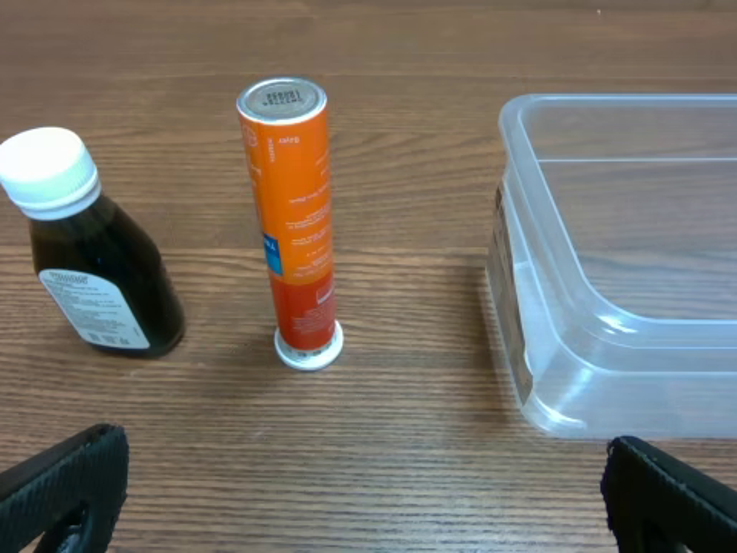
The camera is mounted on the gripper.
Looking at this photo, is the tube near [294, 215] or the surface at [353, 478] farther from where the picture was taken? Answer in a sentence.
Of the tube near [294, 215] and the surface at [353, 478], the one farther from the camera is the surface at [353, 478].
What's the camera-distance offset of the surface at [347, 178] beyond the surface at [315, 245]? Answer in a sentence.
The surface at [347, 178] sits deeper in the scene than the surface at [315, 245], by 157 mm.
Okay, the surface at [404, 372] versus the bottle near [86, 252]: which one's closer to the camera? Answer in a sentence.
Out of the surface at [404, 372] and the bottle near [86, 252], closest to the camera is the bottle near [86, 252].
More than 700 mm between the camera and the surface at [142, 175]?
no
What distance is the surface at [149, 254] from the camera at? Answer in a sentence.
From the lens, the surface at [149, 254] is about 214 mm away.
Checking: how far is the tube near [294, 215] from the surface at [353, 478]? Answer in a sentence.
The surface at [353, 478] lies at a distance from the tube near [294, 215] of about 115 mm.
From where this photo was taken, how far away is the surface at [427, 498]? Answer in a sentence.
Looking through the camera, the surface at [427, 498] is about 206 mm away.
